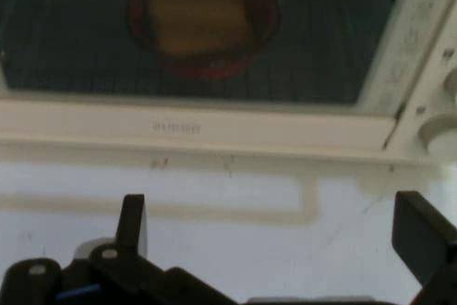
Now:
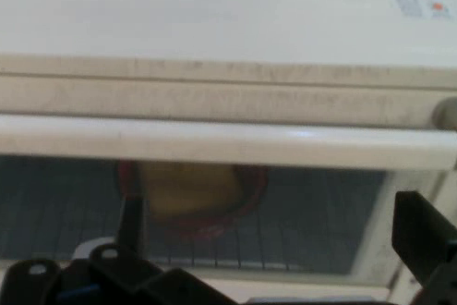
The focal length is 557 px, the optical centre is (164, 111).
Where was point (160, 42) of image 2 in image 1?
out of view
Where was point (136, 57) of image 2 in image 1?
out of view
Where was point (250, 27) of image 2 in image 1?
out of view
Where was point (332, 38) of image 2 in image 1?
out of view
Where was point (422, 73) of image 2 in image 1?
out of view
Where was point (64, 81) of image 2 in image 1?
out of view
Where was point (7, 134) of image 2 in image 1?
out of view
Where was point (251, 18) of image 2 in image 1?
out of view
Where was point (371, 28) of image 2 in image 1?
out of view
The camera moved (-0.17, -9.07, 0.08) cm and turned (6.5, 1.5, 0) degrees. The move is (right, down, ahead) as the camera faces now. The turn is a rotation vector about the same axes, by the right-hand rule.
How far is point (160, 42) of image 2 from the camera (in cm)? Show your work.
Same point in image 1: out of view, so can't triangulate
Estimated depth ~ 37.4 cm
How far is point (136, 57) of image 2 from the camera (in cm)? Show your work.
Same point in image 1: out of view, so can't triangulate
Estimated depth ~ 36.4 cm
